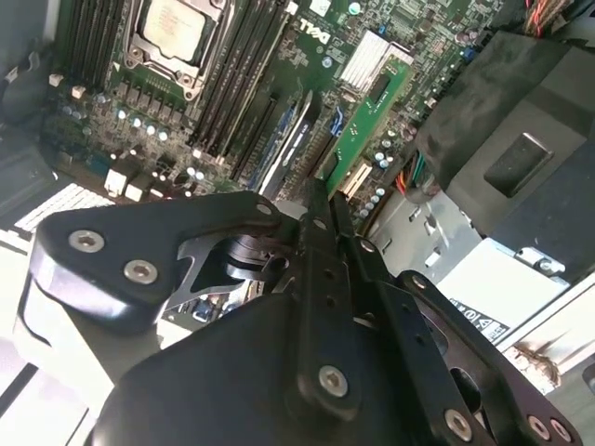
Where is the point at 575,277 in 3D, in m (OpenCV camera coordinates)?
(0.166, 0.034, 0.216)

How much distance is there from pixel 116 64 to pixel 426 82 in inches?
10.48

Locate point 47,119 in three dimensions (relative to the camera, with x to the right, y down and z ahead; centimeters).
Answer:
(-23.8, -9.7, 35.0)

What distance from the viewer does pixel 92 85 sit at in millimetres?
327

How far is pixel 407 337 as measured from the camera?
0.084 meters

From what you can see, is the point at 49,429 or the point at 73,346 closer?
the point at 73,346

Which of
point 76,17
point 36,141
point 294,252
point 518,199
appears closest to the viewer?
point 294,252

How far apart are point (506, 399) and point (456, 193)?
0.514 ft

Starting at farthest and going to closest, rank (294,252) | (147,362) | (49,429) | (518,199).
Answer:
(49,429) → (518,199) → (294,252) → (147,362)

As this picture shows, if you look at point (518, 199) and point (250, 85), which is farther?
point (250, 85)

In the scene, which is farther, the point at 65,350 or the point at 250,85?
the point at 250,85

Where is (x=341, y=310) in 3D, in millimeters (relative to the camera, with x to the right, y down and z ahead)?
(10, 20, 83)

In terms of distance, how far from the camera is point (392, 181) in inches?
12.95

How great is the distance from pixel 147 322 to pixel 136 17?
0.304 metres

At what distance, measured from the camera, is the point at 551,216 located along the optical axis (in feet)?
0.647

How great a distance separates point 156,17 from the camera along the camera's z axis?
0.950 ft

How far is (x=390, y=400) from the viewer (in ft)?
0.241

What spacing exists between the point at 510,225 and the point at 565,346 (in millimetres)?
390

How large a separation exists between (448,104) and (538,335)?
361mm

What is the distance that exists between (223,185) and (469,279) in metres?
0.241

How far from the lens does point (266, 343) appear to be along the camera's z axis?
0.244ft

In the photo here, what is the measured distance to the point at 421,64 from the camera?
29.9cm

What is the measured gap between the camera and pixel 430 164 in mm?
260
